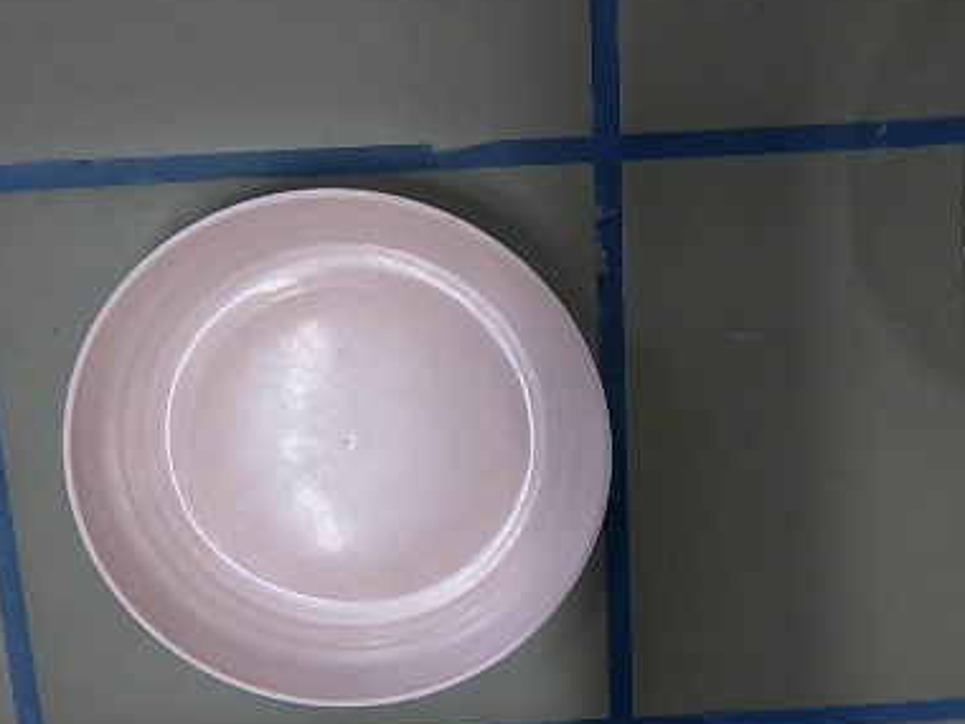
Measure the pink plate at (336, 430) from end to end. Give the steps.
True size: about 20.9 cm
Edge pixels: (64, 448), (608, 448)
Apparent size = 608 - 64 = 544 px
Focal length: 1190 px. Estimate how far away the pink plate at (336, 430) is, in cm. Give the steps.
Distance from the camera = focal length * true size / apparent size = 1190 * 20.9 / 544 = 45.7 cm
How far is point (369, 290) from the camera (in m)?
0.452
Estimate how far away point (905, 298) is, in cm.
45.9
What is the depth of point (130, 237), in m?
0.448
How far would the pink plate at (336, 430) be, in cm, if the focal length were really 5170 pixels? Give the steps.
Distance from the camera = focal length * true size / apparent size = 5170 * 20.9 / 544 = 198.6 cm
